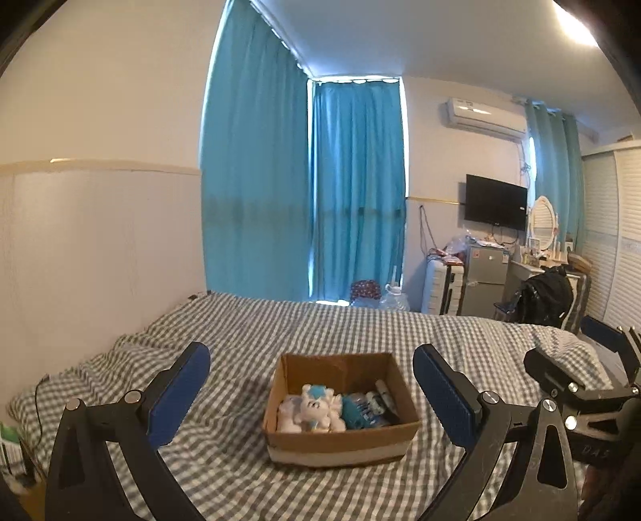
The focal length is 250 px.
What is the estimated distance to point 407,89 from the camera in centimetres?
174.1

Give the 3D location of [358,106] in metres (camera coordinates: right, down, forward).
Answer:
(0.463, -1.632, 1.973)

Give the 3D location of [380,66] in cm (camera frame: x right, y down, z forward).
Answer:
(63.5, -189.7, 159.2)

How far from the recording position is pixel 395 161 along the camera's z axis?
79.10 inches

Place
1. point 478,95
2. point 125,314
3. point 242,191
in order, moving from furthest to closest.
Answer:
point 478,95, point 242,191, point 125,314

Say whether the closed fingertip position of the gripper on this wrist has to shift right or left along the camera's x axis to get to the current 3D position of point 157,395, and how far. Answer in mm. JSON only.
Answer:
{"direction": "left", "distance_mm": 52}

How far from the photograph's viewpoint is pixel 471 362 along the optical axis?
454mm

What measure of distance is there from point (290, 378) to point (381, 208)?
79.95 inches

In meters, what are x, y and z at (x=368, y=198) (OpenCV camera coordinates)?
(0.538, -0.705, 2.180)

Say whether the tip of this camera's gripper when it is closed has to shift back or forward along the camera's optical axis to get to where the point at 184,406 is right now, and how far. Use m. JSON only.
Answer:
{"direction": "back", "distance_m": 0.054}

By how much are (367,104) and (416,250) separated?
1494 mm

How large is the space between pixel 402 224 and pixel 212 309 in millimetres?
1895

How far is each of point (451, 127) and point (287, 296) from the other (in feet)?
6.94

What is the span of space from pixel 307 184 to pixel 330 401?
208.9 centimetres

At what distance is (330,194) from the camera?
2.25 metres

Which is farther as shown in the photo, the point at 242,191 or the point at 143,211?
the point at 242,191

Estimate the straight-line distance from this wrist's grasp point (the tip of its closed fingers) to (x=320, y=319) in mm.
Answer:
590

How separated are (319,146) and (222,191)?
4.879ft

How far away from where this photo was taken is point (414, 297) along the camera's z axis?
2.17 meters

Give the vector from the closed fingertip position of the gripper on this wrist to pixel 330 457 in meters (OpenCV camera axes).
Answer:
(0.027, 0.214, 0.137)

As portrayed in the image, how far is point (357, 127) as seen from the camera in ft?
6.67

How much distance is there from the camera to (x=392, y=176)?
205.8 centimetres

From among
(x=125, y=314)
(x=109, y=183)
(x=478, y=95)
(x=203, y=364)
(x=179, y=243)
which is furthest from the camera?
(x=478, y=95)

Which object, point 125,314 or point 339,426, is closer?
point 339,426

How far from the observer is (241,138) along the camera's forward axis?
3.537 feet

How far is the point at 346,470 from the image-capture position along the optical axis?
0.28 metres

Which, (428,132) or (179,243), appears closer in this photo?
(179,243)
